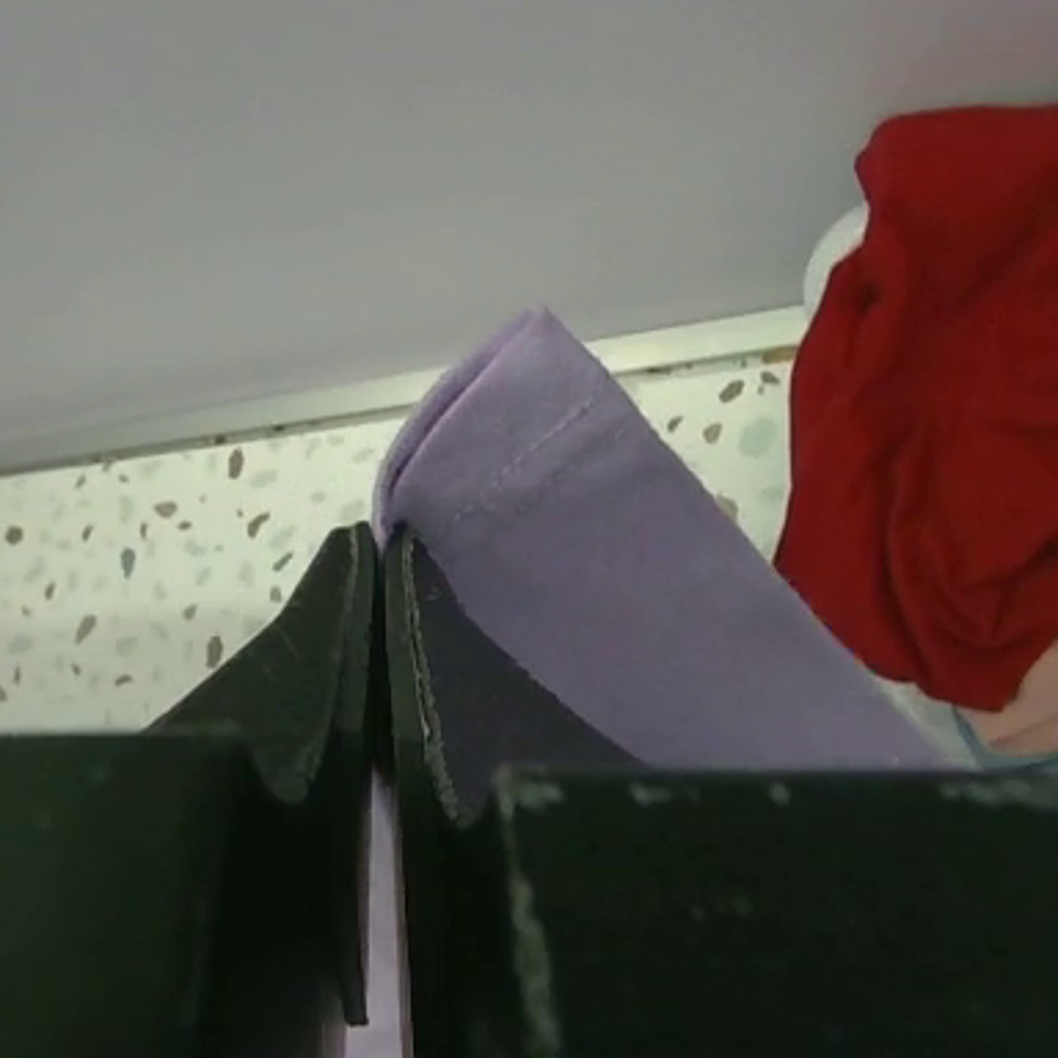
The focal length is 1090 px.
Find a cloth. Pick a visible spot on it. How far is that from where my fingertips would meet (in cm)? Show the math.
Where the fingertips would meet: pixel (380, 552), depth ≈ 14.9 cm
Cloth: pixel (1020, 378), depth ≈ 37.4 cm
Ahead = object depth - fingertip depth = 37.4 - 14.9 = 22.5 cm
Right of the fingertips ≈ 22.0 cm
Down from the fingertips ≈ -3.3 cm
Total distance = √(ahead² + right² + down²) = √(22.5² + 22.0² + (-3.3)²) = 31.6 cm
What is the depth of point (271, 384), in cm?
69.7
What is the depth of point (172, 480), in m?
0.721
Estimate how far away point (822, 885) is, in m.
0.031
